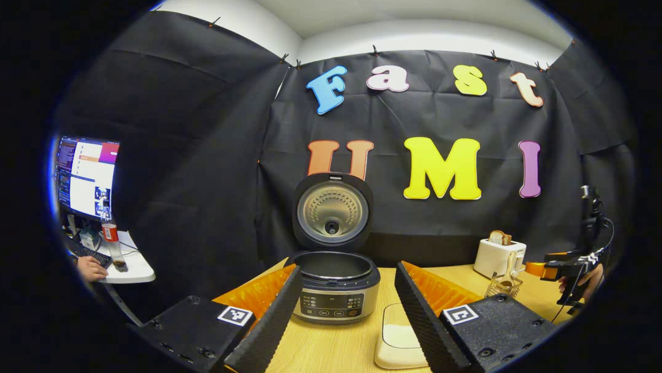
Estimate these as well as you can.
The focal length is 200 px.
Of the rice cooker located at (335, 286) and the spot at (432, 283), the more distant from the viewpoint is the rice cooker located at (335, 286).
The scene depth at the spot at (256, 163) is 921 mm.
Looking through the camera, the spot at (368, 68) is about 869 mm away.
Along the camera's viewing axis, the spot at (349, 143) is 850 mm out.
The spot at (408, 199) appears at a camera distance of 719 mm.
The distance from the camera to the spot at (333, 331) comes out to 304 mm.
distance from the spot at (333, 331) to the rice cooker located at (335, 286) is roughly 138 mm
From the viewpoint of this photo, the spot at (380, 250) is 743 mm away.
